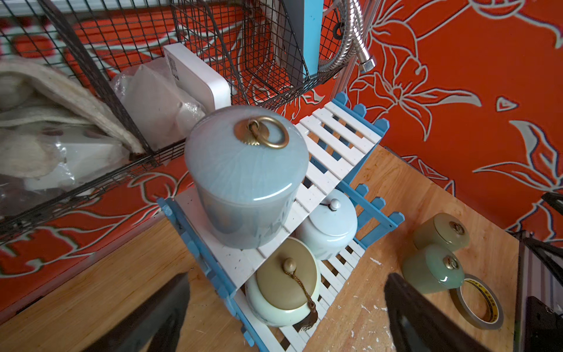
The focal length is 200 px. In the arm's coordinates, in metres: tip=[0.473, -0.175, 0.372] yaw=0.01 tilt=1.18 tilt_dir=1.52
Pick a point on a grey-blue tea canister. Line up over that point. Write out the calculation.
Grey-blue tea canister: at (247, 153)
Spot straight below the gripper: (257, 331)
Offset right in the image ≈ -0.025 m
Offset up in the image ≈ 0.057 m
Image right, in the arm's axes = (cos(yaw), sin(yaw)) = (cos(0.01), sin(0.01)) = (1.000, 0.010)
Image up, in the arm's axes = (-sin(yaw), cos(yaw)) = (-0.010, 1.000)
Move = offset right × image right + offset up × image up = -0.025 × (1.000, 0.010) + 0.057 × (-0.010, 1.000) = (-0.026, 0.057) m
Goal = tip + move = (0.473, -0.175) + (-0.026, 0.057) = (0.447, -0.118) m
Length of the move = √((-0.026)² + 0.057²) = 0.063 m
Already lined up (within 0.02 m)? 0.063 ≥ 0.02, so no
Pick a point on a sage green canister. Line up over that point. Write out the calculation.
Sage green canister: at (432, 270)
Spot straight below the gripper: (257, 331)
Offset right in the image ≈ 0.337 m
Offset up in the image ≈ 0.088 m
Image right, in the arm's axes = (cos(yaw), sin(yaw)) = (cos(0.01), sin(0.01)) = (1.000, 0.010)
Image up, in the arm's axes = (-sin(yaw), cos(yaw)) = (-0.010, 1.000)
Move = offset right × image right + offset up × image up = 0.337 × (1.000, 0.010) + 0.088 × (-0.010, 1.000) = (0.336, 0.091) m
Goal = tip + move = (0.473, -0.175) + (0.336, 0.091) = (0.809, -0.084) m
Length of the move = √(0.336² + 0.091²) = 0.348 m
Already lined up (within 0.02 m)? 0.348 ≥ 0.02, so no
